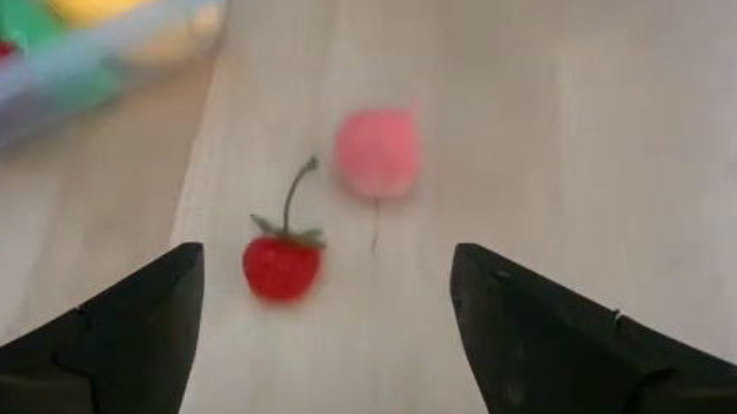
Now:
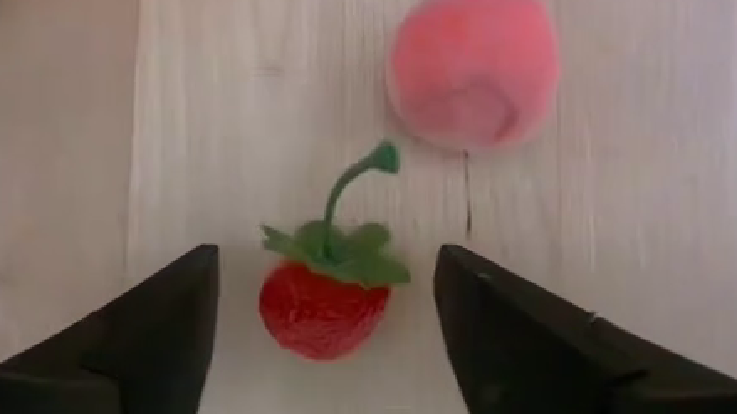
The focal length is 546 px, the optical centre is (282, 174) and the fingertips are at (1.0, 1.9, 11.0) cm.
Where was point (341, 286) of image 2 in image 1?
[289, 245]
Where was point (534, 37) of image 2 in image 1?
[403, 132]
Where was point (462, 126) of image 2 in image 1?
[367, 178]
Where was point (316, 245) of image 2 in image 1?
[279, 223]
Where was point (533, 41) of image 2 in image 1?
[402, 134]
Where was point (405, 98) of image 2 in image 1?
[338, 161]
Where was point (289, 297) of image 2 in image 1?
[260, 257]
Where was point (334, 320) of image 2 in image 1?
[287, 272]
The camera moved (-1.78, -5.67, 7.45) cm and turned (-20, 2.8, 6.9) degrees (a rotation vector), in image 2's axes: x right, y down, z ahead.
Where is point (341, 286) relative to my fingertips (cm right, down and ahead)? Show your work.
In image 1: (289, 245)
Lens distortion: small
With the camera's turn undone = (289, 245) rotated by (20, -2.8, -6.9) degrees = (259, 53)
Shift in y = 53 − 286 = -233 px
Pixels from centre = 53 − 174 = -121 px
Depth = (focal length × move down − pixels from centre × move ahead) ÷ shift = (546 × (-5.67) − (-121) × 7.45) ÷ (-233) = (-3095.82 − (-901.45)) ÷ (-233) = -2194.37 ÷ (-233) = 9.4 cm
Right of the camera = (x − centre x) × depth ÷ focal length = (341 − 282) × 9.4 ÷ 546 = 1.0 cm
Down from the camera = (y − centre y) × depth ÷ focal length = (286 − 174) × 9.4 ÷ 546 = 1.9 cm
From the fingertips = (right, down, depth) − fingertips = (1.0, 1.9, 9.4) − (1.0, 1.9, 11.0) = (0.0, 0.0, -1.6) cm
Is that point where the fingertips would close? yes
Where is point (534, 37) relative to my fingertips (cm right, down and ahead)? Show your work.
In image 1: (403, 132)
Lens distortion: small
With the camera's turn undone = (403, 132) rotated by (20, -2.8, -6.9) degrees = (367, -86)
Shift in x = 367 − 534 = -167 px
Pixels from centre = 367 − 282 = 85 px
Depth = (focal length × move right − pixels from centre × move ahead) ÷ shift = (546 × (-1.78) − 85 × 7.45) ÷ (-167) = (-971.88 − 633.25) ÷ (-167) = -1605.13 ÷ (-167) = 9.6 cm
Right of the camera = (x − centre x) × depth ÷ focal length = (534 − 282) × 9.6 ÷ 546 = 4.4 cm
Down from the camera = (y − centre y) × depth ÷ focal length = (37 − 174) × 9.6 ÷ 546 = -2.4 cm
From the fingertips = (right, down, depth) − fingertips = (4.4, -2.4, 9.6) − (1.0, 1.9, 11.0) = (3.4, -4.3, -1.4) cm
Is that point where the fingertips would close? no
